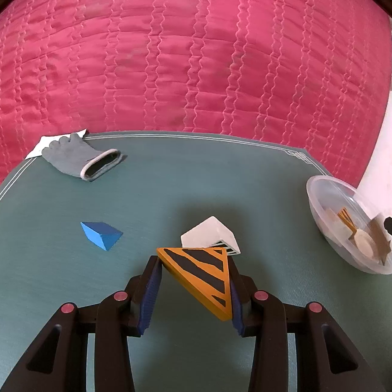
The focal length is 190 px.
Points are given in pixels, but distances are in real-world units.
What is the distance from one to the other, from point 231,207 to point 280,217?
2.84 inches

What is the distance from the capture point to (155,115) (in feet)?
1.361

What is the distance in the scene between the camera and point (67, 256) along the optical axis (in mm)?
147

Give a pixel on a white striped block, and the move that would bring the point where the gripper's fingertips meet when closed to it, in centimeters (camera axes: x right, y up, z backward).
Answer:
(211,236), offset (1.6, 0.8, -3.8)

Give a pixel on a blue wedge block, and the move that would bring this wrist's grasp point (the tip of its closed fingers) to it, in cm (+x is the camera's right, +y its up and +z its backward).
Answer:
(101, 235), offset (-8.2, 1.2, -2.0)

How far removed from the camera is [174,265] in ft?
0.314

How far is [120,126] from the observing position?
1.343 ft

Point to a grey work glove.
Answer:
(80, 157)

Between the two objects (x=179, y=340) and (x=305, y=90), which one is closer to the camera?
(x=179, y=340)

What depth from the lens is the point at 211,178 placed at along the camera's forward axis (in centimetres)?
29.0

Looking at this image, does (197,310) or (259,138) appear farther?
(259,138)

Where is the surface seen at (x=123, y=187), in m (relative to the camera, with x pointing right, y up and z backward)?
(-0.101, 0.013, -0.244)

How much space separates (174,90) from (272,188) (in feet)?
1.017

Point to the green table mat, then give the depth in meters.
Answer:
(40, 271), 0.125 meters

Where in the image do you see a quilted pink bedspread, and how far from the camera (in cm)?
[176, 66], 35.3 cm

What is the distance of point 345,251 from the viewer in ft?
0.555

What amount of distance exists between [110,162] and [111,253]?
0.552 ft

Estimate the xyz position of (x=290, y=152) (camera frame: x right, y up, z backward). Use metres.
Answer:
(0.263, 0.127, -0.464)

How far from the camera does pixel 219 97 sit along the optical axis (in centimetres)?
41.4

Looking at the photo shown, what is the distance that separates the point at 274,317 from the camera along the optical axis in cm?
5.8

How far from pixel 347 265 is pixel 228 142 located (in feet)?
1.167

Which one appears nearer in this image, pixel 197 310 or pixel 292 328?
pixel 292 328
